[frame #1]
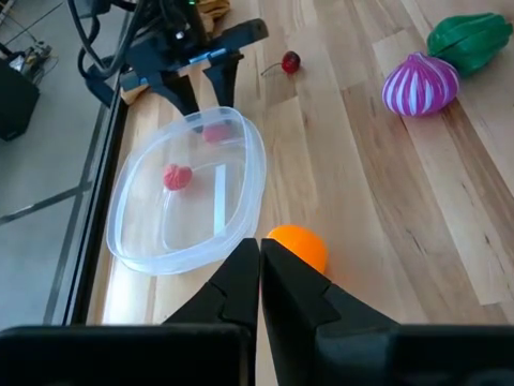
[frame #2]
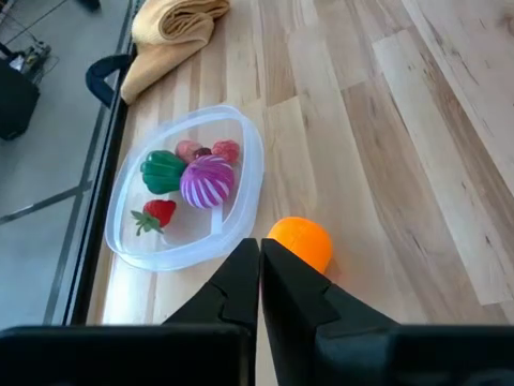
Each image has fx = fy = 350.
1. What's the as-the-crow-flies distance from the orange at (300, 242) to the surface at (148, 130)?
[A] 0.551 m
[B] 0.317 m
B
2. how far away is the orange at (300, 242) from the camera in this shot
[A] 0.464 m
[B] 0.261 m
B
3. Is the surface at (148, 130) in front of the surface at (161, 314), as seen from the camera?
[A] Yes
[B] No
B
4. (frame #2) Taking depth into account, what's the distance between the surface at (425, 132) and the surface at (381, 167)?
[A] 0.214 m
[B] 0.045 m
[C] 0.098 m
B
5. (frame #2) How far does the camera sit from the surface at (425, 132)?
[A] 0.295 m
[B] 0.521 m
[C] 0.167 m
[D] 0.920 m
A
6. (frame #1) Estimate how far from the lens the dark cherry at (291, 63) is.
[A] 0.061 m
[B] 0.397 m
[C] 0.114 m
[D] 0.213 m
B
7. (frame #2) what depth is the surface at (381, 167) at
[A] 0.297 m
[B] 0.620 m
A
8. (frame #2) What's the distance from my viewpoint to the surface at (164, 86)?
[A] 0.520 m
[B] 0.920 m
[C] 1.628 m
A
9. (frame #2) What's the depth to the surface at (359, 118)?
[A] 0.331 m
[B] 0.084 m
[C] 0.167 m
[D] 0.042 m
A
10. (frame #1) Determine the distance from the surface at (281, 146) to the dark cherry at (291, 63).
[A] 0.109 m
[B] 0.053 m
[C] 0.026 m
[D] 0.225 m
A
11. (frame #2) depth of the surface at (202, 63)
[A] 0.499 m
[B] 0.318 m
A
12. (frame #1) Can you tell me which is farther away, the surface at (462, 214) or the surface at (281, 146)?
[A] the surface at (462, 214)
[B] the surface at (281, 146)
B
